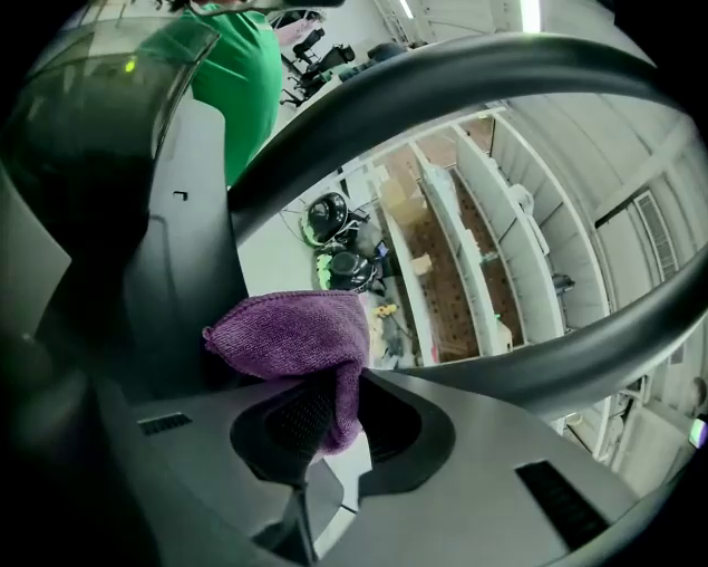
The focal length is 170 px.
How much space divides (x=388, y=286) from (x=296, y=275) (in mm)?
1020

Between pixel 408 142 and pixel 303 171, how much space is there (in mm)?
1639

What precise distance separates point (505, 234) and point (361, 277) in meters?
1.225

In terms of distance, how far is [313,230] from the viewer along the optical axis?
3.513ft

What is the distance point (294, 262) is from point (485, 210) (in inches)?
68.13

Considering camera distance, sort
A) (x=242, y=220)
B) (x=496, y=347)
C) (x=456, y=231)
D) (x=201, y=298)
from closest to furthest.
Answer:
1. (x=201, y=298)
2. (x=242, y=220)
3. (x=496, y=347)
4. (x=456, y=231)

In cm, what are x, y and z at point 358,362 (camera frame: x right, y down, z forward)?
(0.3, 4.8, 9.8)

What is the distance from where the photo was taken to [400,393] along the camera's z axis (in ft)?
0.226

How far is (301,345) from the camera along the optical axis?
89 millimetres

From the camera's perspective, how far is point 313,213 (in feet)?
3.393

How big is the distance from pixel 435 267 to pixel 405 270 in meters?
0.679

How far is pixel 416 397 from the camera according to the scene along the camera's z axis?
0.063 meters

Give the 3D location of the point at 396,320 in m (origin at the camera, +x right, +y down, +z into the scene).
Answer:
(0.424, 0.374, 1.641)

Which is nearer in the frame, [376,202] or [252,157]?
[252,157]

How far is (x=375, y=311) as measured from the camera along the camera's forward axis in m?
1.380

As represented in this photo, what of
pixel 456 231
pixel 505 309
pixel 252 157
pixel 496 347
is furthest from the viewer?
pixel 505 309

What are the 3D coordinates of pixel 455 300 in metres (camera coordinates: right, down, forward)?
(0.958, 0.162, 1.457)

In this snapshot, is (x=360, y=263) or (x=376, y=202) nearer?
(x=360, y=263)

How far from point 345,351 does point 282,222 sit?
1133 mm

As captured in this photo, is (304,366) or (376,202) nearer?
(304,366)

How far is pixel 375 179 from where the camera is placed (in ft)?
4.311

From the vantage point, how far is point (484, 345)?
1.157 metres

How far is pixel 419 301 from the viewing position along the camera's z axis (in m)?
1.114
